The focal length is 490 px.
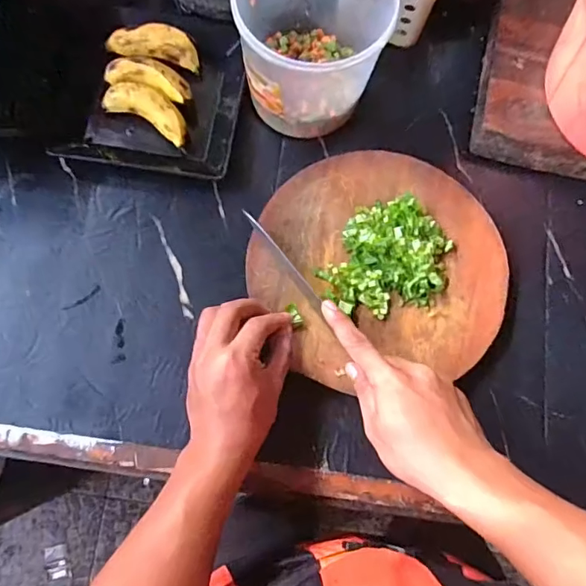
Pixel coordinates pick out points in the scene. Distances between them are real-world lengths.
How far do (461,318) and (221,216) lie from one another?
27.0cm

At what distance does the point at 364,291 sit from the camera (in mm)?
489

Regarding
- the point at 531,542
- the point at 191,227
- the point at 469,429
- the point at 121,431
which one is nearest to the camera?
the point at 531,542

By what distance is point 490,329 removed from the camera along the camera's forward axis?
0.49 m

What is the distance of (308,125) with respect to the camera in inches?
20.62

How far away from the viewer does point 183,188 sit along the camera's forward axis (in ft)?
1.74

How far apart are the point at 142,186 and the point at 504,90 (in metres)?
0.41

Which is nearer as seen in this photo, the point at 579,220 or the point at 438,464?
the point at 438,464

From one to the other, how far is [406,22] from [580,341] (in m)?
0.39

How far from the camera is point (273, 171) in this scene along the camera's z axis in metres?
0.55

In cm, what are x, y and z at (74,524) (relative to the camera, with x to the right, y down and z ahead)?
(-54.8, 57.9, 118.0)

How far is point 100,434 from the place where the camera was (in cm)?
46.5

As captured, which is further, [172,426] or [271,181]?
[271,181]

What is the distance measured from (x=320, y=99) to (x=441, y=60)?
213 mm

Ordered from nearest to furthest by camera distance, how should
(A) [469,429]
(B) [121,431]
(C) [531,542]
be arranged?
(C) [531,542] → (A) [469,429] → (B) [121,431]

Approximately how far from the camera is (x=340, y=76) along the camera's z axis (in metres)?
0.52

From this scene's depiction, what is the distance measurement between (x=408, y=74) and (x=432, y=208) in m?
0.22

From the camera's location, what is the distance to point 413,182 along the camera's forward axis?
0.53 m

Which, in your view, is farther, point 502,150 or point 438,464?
point 502,150

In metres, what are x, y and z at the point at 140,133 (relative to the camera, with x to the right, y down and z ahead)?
(-0.170, -0.177, 0.540)

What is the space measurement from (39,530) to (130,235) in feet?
3.40

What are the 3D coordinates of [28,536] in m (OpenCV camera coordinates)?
(-0.659, 0.607, 1.170)

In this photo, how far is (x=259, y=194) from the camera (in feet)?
1.77
